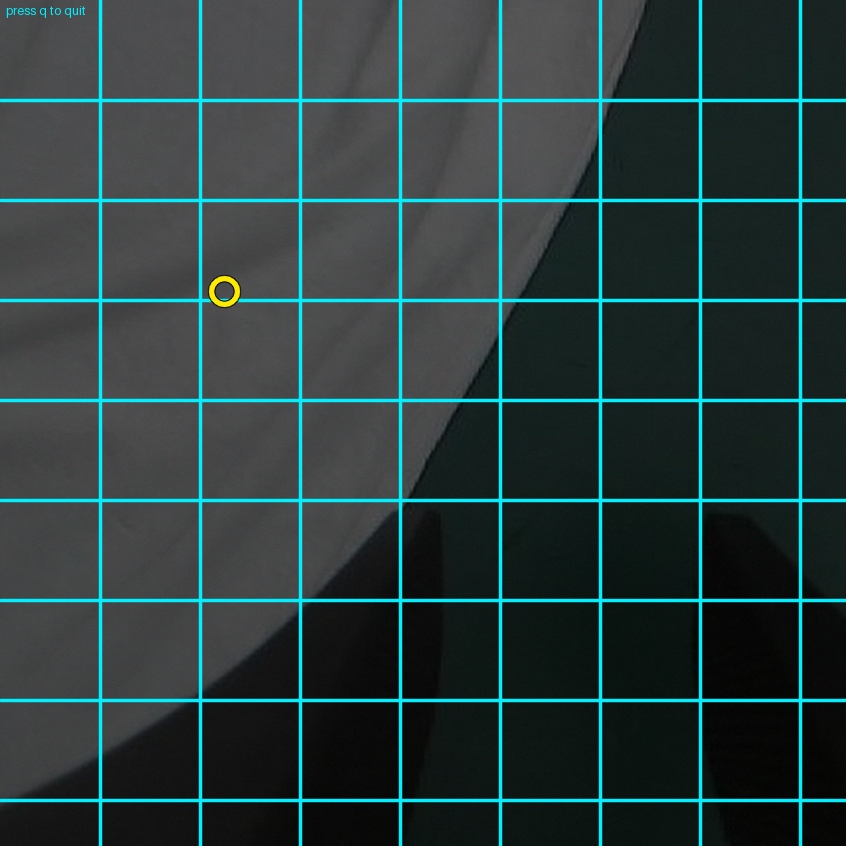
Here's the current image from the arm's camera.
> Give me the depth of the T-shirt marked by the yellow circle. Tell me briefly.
Depth: 294 mm.
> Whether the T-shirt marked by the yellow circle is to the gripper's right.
Nope.
